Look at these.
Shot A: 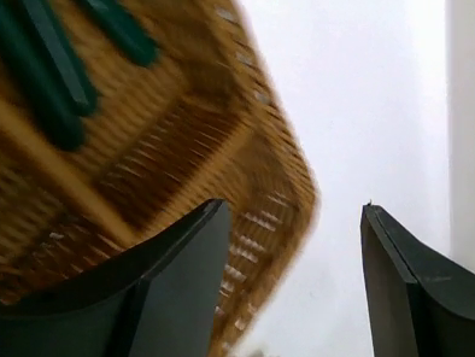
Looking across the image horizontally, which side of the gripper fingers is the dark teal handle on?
left
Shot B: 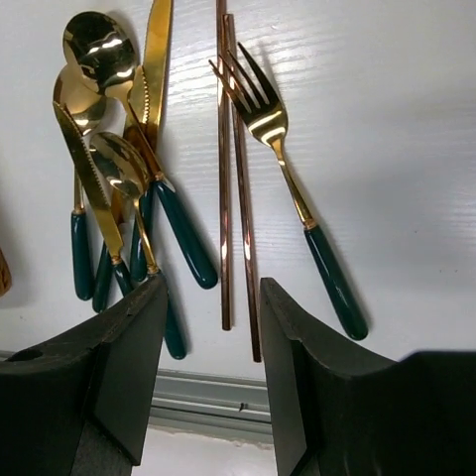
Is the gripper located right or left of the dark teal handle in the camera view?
left
